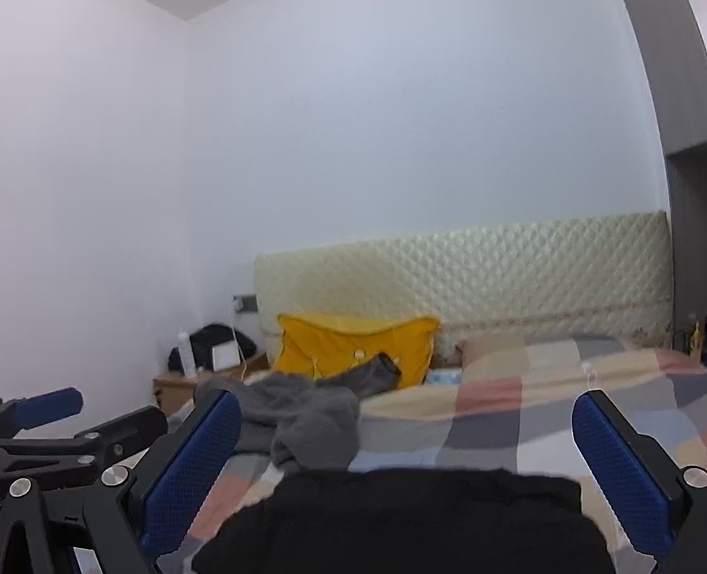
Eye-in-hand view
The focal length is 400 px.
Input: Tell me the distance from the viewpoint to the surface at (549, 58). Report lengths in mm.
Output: 1286 mm
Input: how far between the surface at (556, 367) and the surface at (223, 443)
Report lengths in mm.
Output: 1184 mm
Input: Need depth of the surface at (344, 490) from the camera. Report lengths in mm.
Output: 550 mm
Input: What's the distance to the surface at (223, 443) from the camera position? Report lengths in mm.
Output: 106 mm
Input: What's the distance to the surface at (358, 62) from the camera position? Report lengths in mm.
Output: 1565 mm
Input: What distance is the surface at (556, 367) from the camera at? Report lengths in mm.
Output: 1074 mm
